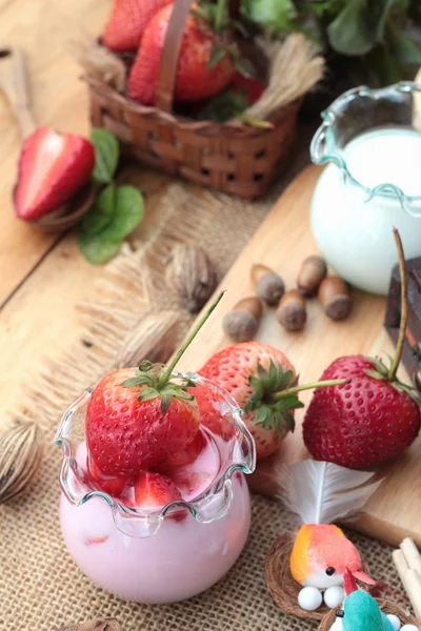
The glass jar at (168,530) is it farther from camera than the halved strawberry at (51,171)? No.
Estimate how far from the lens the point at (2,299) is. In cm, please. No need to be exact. Roughly 62 cm.
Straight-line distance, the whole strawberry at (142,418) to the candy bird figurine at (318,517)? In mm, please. Roughly 100 mm.
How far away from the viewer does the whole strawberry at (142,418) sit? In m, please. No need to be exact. Roughly 0.46 m.
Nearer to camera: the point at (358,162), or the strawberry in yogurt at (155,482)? The strawberry in yogurt at (155,482).
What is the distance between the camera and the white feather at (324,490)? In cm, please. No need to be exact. Roughly 53 cm.
